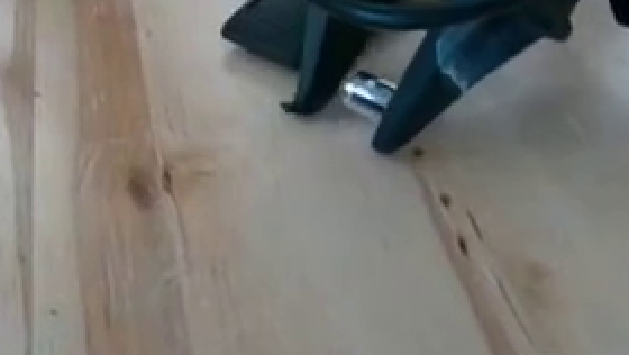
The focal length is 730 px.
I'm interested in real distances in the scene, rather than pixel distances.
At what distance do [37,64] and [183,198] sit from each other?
11.2cm

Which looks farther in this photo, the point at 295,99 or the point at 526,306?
the point at 295,99

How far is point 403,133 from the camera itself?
0.849 ft

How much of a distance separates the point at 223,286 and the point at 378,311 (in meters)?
0.048

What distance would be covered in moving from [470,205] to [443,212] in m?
0.010

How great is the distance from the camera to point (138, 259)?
22.8cm

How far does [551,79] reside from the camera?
29.8cm

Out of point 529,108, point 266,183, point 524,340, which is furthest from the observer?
point 529,108

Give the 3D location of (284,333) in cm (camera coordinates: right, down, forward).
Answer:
(-0.9, 4.5, 20.5)

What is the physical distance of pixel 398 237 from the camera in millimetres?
233

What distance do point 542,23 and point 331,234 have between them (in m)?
0.098

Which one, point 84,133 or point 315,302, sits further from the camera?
point 84,133

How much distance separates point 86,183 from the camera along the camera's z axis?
25.6 cm

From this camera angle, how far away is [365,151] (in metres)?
0.266

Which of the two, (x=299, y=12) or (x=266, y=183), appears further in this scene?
(x=299, y=12)

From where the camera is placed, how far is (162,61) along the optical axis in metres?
0.314

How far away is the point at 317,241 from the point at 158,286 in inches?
2.04

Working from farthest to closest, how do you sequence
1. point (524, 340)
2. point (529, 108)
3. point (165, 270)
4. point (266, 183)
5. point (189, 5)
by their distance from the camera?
point (189, 5) > point (529, 108) > point (266, 183) > point (165, 270) > point (524, 340)

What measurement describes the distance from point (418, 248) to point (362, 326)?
36 millimetres

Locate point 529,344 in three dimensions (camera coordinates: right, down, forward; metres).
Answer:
(0.060, 0.047, 0.200)

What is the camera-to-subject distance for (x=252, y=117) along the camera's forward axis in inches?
11.14

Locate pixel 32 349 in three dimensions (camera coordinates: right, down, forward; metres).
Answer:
(-0.080, 0.049, 0.203)

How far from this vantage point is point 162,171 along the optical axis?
26.1 cm
